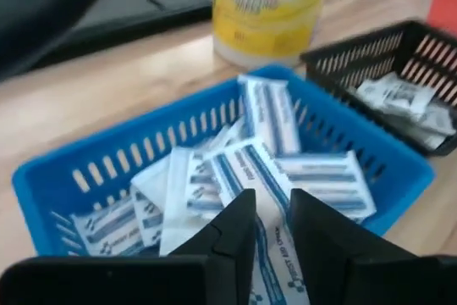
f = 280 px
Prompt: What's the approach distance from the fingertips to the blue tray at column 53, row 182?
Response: 1.6 cm

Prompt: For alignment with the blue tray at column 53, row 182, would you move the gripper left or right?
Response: Left

